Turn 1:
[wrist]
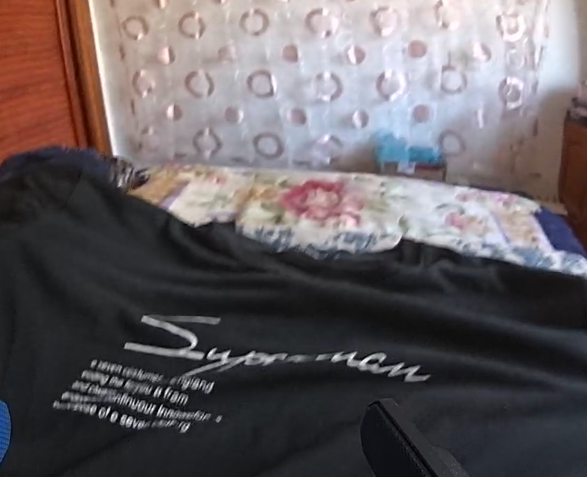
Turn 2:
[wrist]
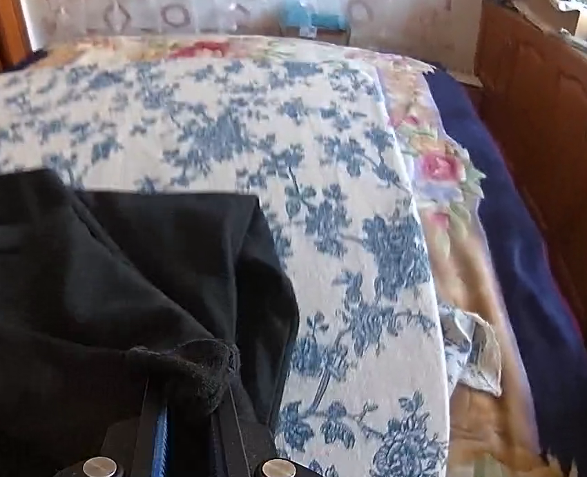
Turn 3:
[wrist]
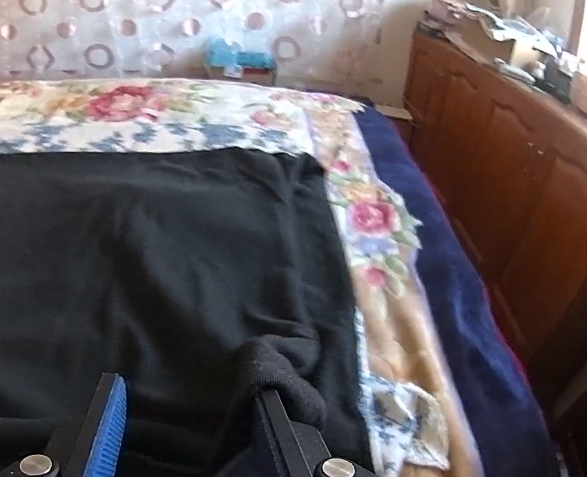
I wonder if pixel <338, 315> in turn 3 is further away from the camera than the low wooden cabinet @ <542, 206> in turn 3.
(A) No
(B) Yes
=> (A)
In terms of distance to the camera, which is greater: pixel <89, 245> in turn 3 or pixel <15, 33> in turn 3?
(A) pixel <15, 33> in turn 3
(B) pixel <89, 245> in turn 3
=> (A)
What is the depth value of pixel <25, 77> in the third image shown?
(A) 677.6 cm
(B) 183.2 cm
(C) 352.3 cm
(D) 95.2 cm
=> (B)
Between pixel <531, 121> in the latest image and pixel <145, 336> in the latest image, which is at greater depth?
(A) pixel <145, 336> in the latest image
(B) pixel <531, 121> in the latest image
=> (B)
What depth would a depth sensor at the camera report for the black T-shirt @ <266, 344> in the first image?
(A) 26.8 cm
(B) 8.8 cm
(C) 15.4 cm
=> (A)
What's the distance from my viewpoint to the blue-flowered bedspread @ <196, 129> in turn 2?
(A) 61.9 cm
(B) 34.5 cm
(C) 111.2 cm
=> (B)
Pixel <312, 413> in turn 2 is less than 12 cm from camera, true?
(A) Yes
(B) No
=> (B)
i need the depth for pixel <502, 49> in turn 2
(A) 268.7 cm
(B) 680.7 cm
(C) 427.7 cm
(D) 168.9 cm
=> (D)
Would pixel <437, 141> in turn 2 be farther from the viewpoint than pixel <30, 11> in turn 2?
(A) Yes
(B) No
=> (B)
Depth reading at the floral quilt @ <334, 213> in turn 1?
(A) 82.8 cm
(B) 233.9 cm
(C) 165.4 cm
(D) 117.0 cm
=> (D)
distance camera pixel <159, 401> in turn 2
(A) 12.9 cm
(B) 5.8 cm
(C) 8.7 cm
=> (C)
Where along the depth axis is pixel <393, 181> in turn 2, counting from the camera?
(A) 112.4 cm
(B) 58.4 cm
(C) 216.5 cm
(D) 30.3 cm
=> (D)
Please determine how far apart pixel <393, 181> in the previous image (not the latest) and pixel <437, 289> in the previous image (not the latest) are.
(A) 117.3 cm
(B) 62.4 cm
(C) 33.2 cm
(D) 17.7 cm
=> (C)
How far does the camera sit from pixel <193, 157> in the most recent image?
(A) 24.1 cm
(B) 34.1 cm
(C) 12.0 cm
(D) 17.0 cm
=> (B)
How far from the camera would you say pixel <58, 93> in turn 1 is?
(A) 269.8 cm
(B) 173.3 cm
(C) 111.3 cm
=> (C)
